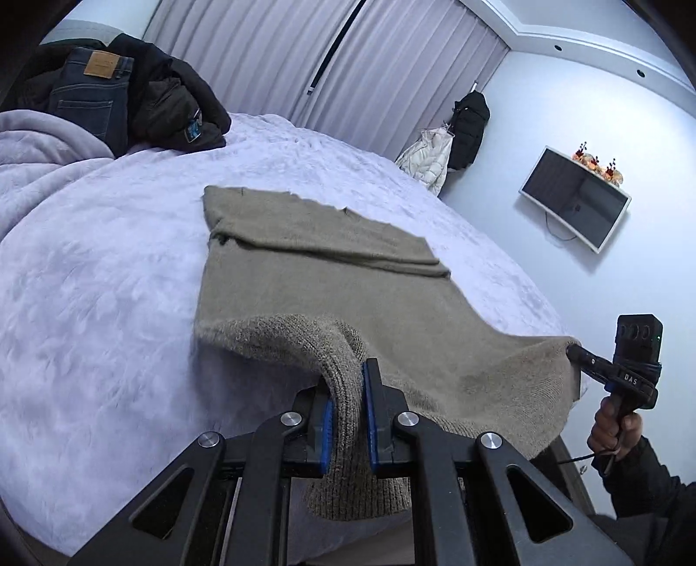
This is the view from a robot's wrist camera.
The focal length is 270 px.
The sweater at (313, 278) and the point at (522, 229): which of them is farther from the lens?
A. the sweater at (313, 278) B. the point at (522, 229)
B
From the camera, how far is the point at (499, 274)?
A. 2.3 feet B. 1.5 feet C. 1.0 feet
A
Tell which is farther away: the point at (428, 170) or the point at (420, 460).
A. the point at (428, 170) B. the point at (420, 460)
A
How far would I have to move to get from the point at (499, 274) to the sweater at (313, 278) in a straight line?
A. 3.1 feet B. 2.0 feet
B
